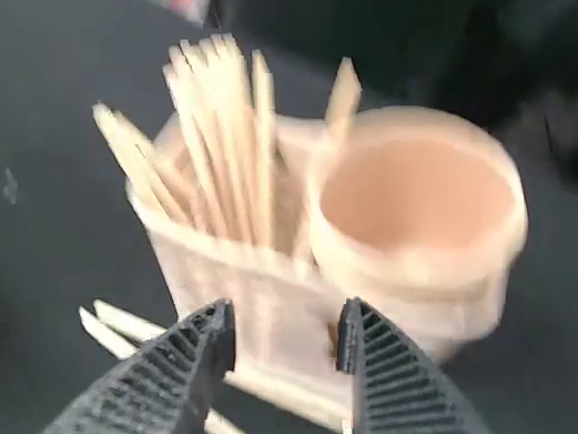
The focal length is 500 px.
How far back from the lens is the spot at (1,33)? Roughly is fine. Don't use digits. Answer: forty-six centimetres
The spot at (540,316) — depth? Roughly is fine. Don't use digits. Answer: thirty-three centimetres
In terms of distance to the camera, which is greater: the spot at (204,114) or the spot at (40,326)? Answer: the spot at (40,326)
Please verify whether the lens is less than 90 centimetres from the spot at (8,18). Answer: yes
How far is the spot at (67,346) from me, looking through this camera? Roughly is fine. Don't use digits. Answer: thirty-one centimetres
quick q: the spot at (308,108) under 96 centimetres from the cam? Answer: yes
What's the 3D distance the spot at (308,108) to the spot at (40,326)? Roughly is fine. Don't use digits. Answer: twenty-seven centimetres
